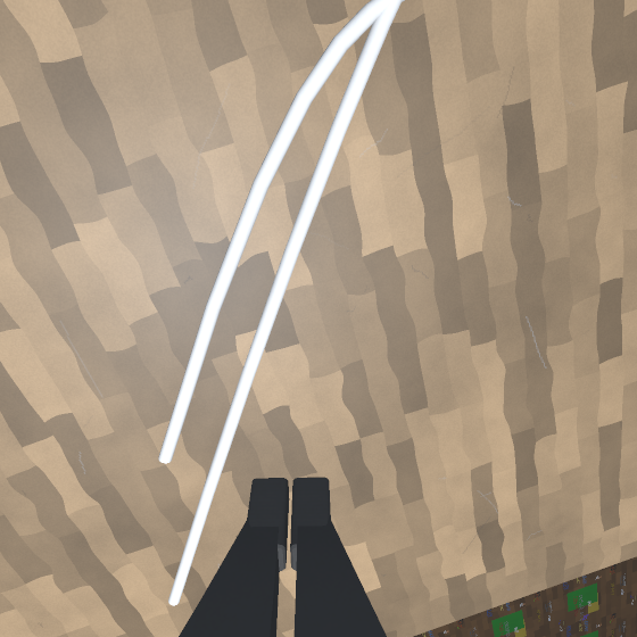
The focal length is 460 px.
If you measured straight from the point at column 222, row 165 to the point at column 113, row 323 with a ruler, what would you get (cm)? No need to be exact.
~8 cm

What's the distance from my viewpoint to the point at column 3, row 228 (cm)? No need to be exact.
~18 cm

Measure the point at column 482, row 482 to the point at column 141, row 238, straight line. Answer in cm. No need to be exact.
~23 cm

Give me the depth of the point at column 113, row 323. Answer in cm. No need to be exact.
~20 cm

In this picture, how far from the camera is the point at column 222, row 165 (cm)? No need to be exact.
~18 cm

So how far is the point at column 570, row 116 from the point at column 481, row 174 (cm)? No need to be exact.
~4 cm

